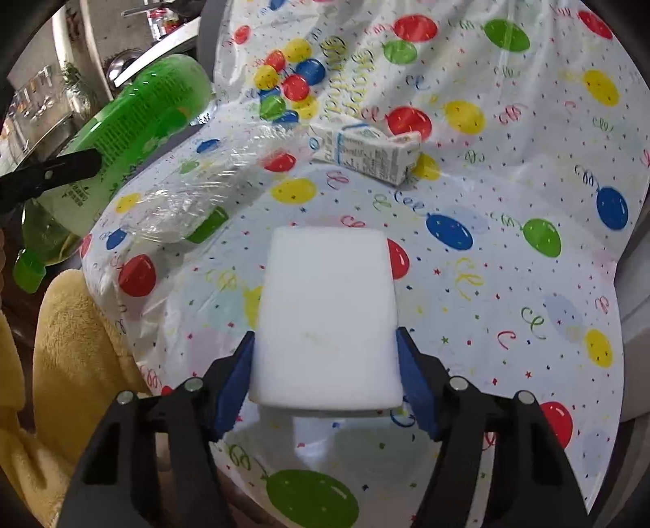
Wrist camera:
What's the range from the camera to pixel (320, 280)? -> About 12.8 cm.
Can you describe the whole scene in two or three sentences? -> A white covering printed with colourful balloons, streamers and confetti fills most of the view, with a white block lying on it between two dark gripper fingers. Crumpled clear plastic and a small white printed packet lie further back. A green bottle, yellow fabric and some metal kitchen items can be seen on the left.
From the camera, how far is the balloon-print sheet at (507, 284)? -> About 15.7 cm.
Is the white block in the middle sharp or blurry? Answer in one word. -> Sharp
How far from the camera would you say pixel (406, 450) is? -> About 10.2 cm.
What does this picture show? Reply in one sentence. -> A gripper with blue pads is positioned around a white rectangular block on a festive patterned covering, with a green bottle and crumpled clear plastic nearby.
